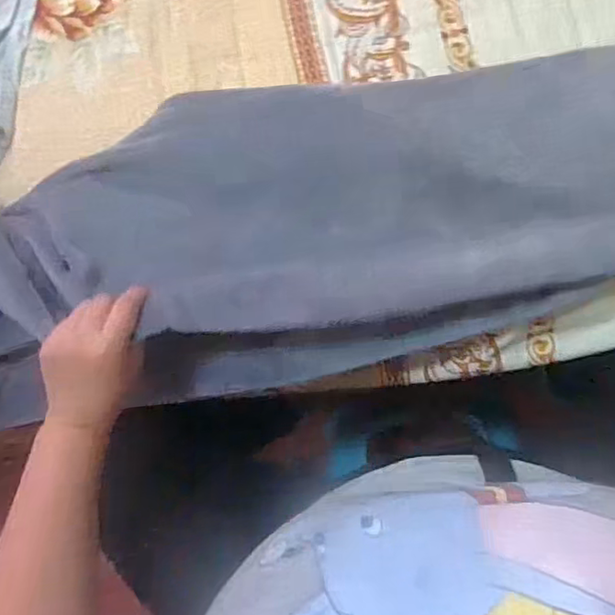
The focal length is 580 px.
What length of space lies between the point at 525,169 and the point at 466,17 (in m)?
0.169

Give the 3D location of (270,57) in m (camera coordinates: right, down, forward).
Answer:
(-0.037, -0.253, 0.555)

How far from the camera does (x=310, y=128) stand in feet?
1.667

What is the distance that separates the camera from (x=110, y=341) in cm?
46.8

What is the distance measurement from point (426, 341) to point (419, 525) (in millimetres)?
267

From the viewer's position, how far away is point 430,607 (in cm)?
26.8

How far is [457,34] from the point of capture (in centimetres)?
52.3

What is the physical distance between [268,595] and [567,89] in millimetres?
445

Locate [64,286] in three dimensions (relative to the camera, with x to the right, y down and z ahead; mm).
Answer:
(-213, -22, 515)

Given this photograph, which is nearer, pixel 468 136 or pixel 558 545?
pixel 558 545

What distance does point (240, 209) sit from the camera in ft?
1.690

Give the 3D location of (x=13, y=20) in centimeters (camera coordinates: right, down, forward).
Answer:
(-32.1, -31.5, 60.2)

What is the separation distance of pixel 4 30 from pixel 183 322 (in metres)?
0.398

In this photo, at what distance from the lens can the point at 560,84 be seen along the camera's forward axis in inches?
18.95

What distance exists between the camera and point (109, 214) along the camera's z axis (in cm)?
51.9

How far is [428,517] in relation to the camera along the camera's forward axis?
30.2 cm

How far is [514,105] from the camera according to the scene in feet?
1.580

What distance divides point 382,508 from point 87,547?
0.249 m

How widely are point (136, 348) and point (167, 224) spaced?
111mm

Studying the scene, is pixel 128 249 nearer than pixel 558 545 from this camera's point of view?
No
